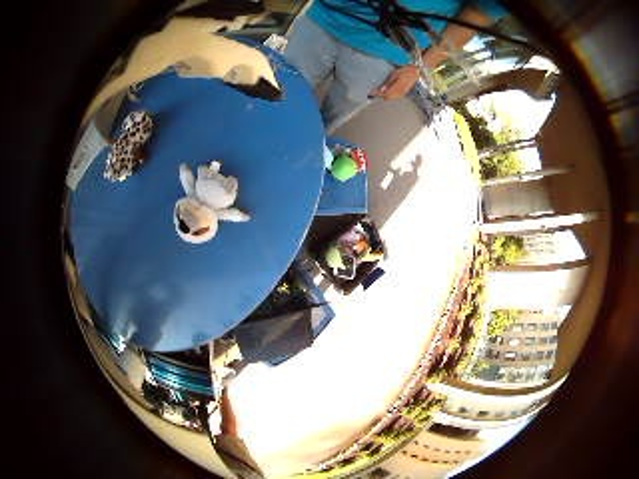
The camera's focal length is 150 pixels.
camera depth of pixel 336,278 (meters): 1.019
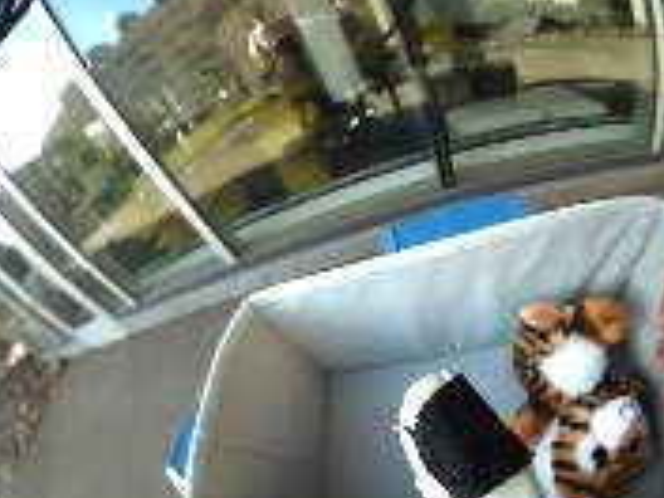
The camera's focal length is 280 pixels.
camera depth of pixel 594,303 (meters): 0.150
